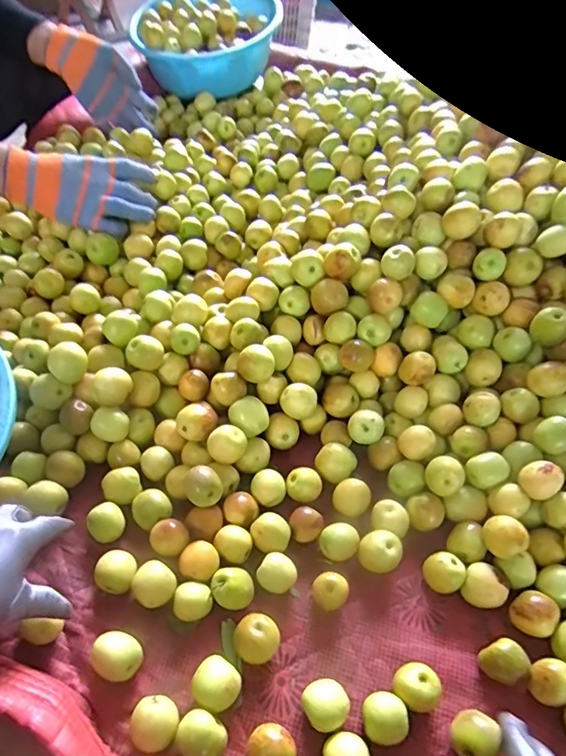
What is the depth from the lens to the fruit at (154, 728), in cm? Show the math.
Edge pixels: (154, 695), (154, 753)
True span across the line of sight ≈ 4.1 cm
Span in pixels = 753 - 695 = 58 px
Focal length ≈ 490 px
Depth = focal length * true span / span in pixels = 490 * 4.1 / 58 = 34.6 cm
